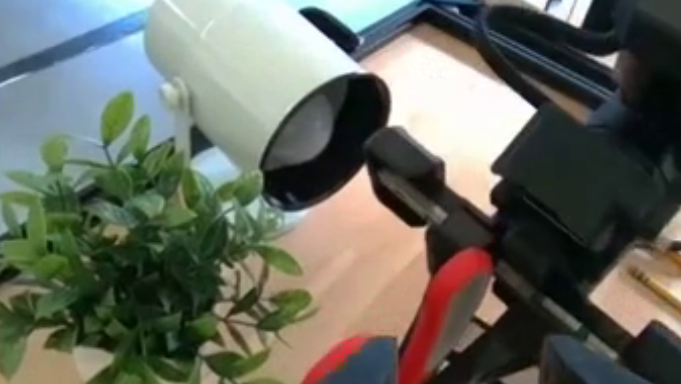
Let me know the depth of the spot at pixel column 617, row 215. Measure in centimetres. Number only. 23.6
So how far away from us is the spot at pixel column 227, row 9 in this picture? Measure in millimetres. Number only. 447
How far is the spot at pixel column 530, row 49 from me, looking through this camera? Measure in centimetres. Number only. 80.9
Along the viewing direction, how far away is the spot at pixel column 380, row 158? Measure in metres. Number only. 0.313
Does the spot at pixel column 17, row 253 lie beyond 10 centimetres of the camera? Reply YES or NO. YES
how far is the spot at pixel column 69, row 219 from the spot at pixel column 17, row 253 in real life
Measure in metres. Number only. 0.028
